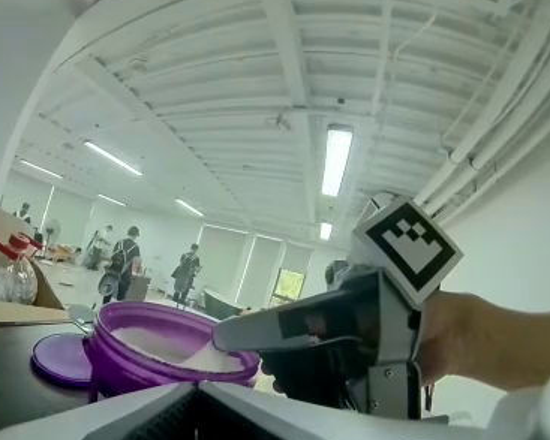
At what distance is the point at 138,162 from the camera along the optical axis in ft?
11.87

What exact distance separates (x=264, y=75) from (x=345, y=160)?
3.134 ft

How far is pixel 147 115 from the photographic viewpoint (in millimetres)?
2318

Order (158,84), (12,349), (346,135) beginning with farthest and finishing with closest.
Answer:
(158,84)
(346,135)
(12,349)

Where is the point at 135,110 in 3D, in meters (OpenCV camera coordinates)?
(-1.392, -1.292, 2.131)

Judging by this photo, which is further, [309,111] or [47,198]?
[47,198]

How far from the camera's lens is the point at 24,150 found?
9.299 feet

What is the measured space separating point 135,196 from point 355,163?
153.05 inches

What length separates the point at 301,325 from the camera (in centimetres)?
14.6

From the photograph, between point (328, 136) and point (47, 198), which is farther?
point (47, 198)

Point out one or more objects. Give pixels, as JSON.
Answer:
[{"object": "tub", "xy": [164, 353]}]

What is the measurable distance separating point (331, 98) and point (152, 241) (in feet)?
12.68

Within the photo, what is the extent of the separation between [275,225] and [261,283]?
1.20 m

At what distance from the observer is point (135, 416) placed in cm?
5.0

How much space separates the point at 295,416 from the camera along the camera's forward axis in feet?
0.22

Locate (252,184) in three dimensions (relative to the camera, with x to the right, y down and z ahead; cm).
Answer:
(-36.6, -60.4, 398.3)

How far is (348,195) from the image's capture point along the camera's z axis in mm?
3132

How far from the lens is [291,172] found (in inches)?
132.65
